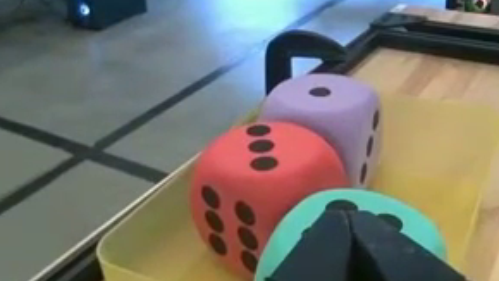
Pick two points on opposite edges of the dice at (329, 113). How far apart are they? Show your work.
Real size ≈ 9.0 cm
Edges: (285, 81), (378, 149)
Apparent size = √((378 - 285)² + (149 - 81)²) = 115 px
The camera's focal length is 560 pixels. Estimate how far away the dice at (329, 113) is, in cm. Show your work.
Distance = focal length × real size / apparent size = 560 × 9.0 / 115 = 43.8 cm
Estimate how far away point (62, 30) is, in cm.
356.2
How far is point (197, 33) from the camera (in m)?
3.401
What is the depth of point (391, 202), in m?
0.302
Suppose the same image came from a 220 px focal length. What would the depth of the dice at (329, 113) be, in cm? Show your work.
Distance = focal length × real size / apparent size = 220 × 9.0 / 115 = 17.2 cm
